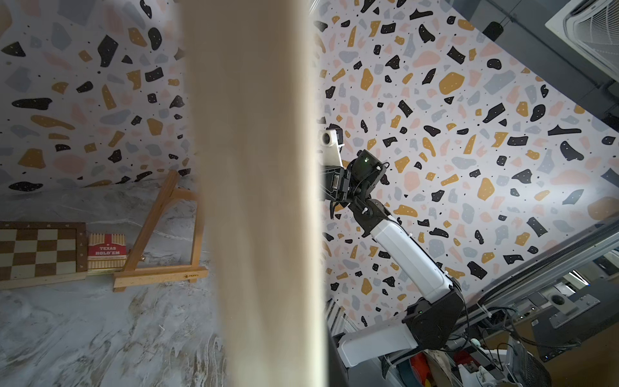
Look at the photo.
The depth at pixel (x=424, y=153) is 28 inches.
Of pixel (x=216, y=361) and pixel (x=141, y=216), the shallower in depth is pixel (x=216, y=361).
The distance between the lens and pixel (x=403, y=15) is 26 inches.
Measured from the camera, the closer of pixel (x=128, y=133) and pixel (x=375, y=56) is pixel (x=128, y=133).
